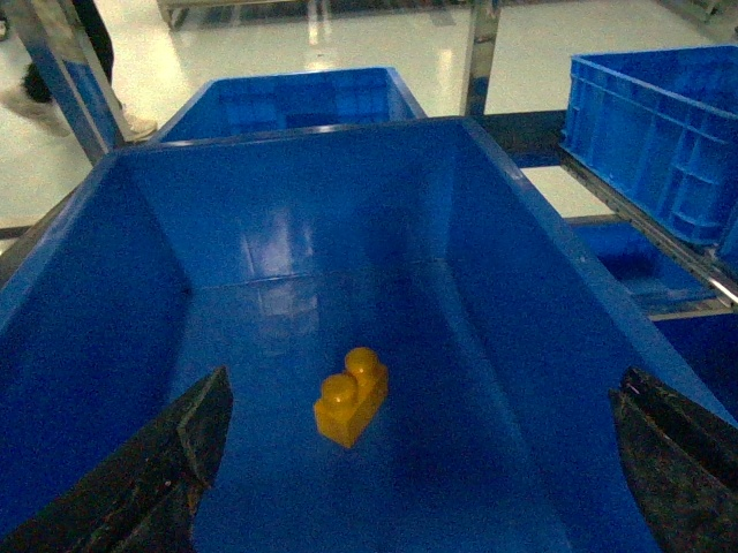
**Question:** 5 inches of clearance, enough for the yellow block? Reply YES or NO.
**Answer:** YES

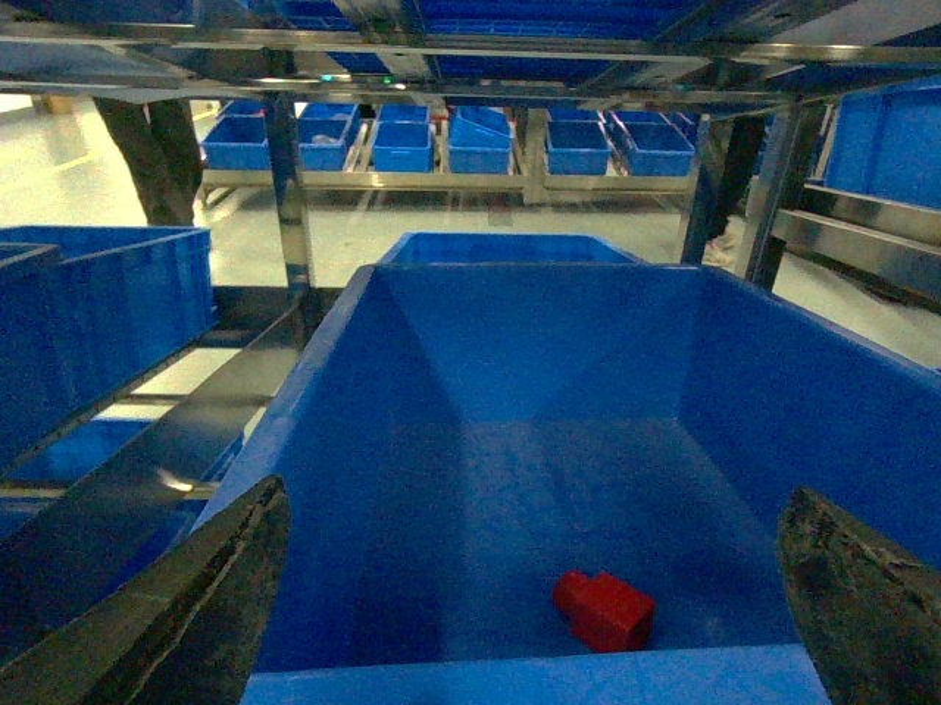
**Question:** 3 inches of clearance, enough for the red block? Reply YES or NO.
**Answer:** YES

